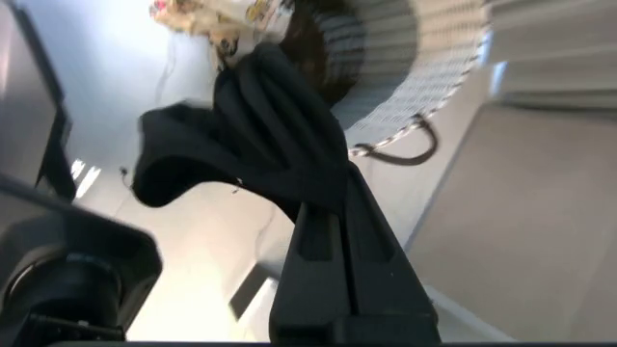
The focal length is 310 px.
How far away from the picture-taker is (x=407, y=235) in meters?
1.274

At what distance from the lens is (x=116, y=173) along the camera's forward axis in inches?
29.13

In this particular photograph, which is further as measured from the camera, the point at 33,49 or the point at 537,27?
the point at 537,27

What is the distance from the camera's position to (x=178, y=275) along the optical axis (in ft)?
2.860

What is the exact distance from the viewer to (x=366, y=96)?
737 mm

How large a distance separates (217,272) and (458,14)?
887 mm

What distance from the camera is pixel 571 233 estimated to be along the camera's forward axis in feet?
3.137

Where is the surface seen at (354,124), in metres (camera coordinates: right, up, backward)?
(0.095, 0.103, -0.640)

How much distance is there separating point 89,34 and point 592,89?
151.5 cm

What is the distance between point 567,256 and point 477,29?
78.0 centimetres

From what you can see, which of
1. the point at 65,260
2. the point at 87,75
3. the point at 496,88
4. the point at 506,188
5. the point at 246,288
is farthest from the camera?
the point at 496,88

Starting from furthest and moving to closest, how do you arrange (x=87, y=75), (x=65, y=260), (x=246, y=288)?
1. (x=246, y=288)
2. (x=87, y=75)
3. (x=65, y=260)

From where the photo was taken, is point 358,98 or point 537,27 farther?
point 537,27

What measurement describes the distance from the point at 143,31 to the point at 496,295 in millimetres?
1252

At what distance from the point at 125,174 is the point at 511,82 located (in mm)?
1422

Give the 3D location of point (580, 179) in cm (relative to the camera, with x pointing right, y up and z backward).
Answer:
(88.7, -1.4, -100.1)

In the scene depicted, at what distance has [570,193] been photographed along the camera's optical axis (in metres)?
1.002

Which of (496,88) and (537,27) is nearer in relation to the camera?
(537,27)

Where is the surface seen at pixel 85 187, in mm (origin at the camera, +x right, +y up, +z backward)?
(-519, -28, -718)

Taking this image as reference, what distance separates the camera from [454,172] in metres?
1.277

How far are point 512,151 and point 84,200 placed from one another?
137.9 cm

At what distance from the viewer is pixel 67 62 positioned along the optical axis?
25.30 inches

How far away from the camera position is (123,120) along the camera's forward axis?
0.719m
